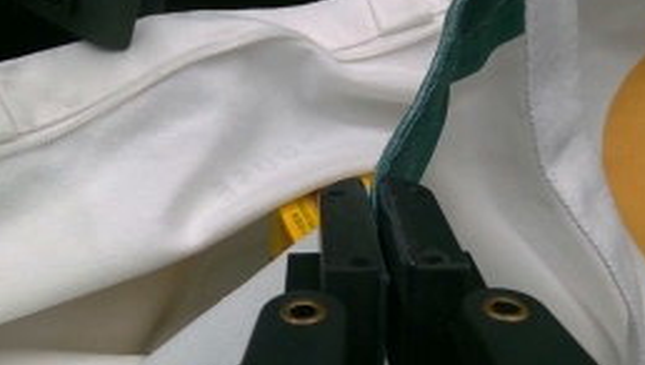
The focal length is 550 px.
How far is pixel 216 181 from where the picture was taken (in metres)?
0.216

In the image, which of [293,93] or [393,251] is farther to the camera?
[293,93]

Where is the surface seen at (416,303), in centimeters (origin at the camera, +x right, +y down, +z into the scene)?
(1.4, 1.8, 7.9)

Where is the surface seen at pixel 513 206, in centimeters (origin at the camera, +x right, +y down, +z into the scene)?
(6.7, 0.8, 18.8)

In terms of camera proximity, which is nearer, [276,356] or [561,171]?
[276,356]

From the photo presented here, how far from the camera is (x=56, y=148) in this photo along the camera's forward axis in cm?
19.9

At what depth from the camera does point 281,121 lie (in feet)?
0.735

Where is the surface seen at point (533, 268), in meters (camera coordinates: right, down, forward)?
(0.073, 0.030, 0.187)

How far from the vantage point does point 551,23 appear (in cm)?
14.1

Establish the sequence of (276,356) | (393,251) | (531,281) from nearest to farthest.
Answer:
(276,356) → (393,251) → (531,281)

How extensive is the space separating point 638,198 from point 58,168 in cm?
22.0

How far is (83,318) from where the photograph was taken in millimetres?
226

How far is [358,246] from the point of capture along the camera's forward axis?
0.281 ft

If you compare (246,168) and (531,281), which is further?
(246,168)

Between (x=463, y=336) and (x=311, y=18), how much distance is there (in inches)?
7.67

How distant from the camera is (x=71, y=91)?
0.198 metres

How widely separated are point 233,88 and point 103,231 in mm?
74

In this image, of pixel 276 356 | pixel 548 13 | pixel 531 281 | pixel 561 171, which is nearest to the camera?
pixel 276 356

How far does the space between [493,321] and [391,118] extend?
0.168 meters

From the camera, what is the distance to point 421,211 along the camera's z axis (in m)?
0.095

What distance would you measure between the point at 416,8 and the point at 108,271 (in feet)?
0.542

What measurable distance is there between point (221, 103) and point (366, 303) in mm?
152

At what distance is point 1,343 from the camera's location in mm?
214
